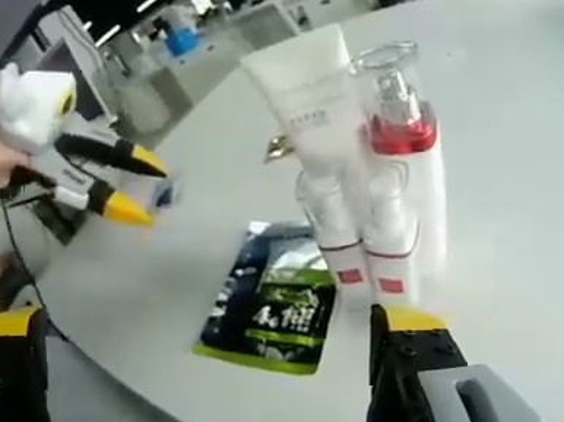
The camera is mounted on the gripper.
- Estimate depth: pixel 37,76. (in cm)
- 18.9 cm, roughly.
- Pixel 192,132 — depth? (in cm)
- Depth: 72.3 cm.
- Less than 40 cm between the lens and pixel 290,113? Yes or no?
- yes
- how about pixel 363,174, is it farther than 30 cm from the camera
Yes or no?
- no
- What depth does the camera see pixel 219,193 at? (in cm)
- It's roughly 44.5 cm from the lens.
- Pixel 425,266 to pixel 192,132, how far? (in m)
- Just about 0.653 m.
